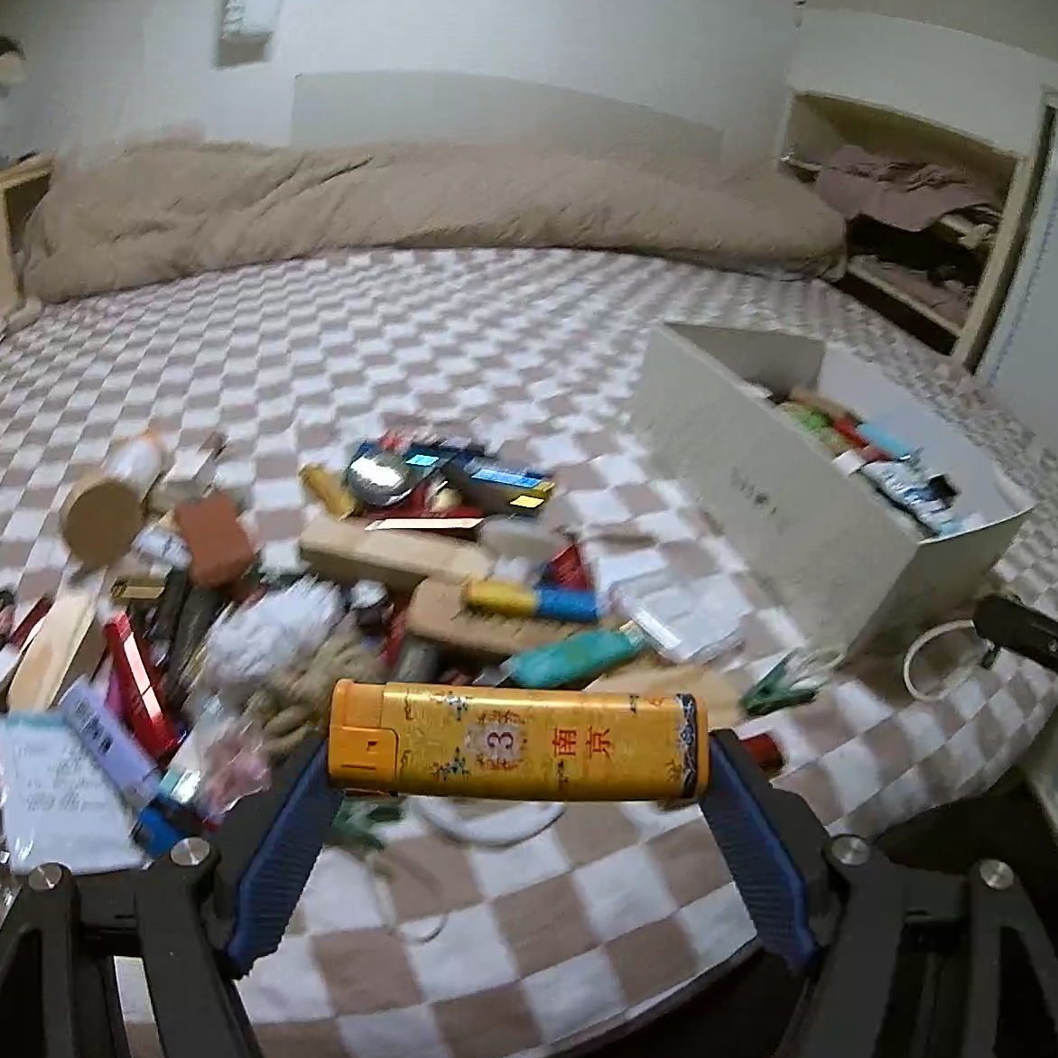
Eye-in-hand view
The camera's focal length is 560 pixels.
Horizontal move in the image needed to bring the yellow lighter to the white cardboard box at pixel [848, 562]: right.
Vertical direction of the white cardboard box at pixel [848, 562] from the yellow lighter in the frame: up
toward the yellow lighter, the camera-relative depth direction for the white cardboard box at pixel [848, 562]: closer
